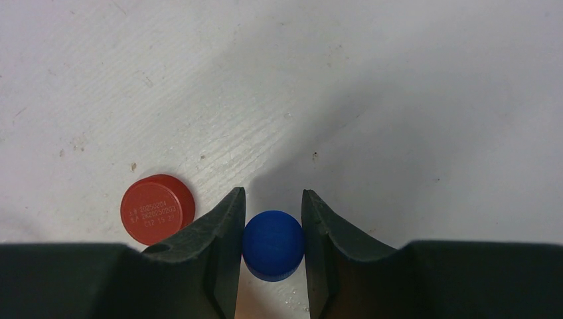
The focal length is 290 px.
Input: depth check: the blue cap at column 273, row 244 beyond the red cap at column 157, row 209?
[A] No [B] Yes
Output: A
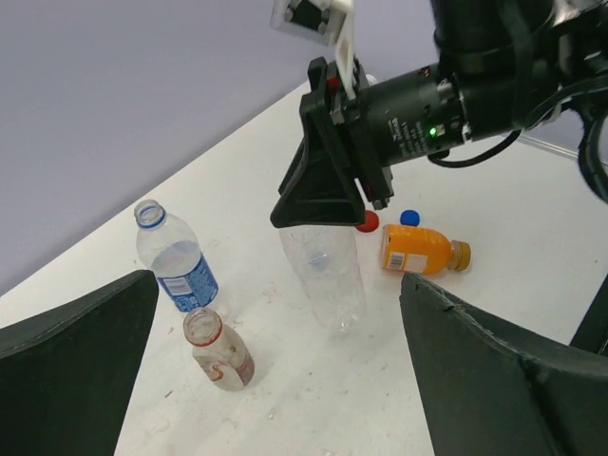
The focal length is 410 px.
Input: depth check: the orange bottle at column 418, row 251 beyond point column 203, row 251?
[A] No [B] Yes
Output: A
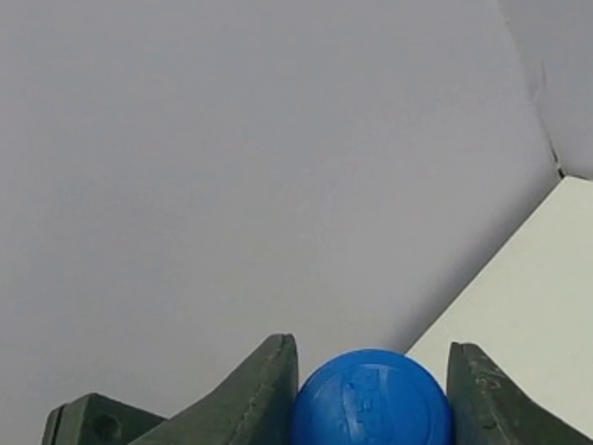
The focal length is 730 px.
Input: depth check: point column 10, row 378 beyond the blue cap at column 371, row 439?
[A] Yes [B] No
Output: A
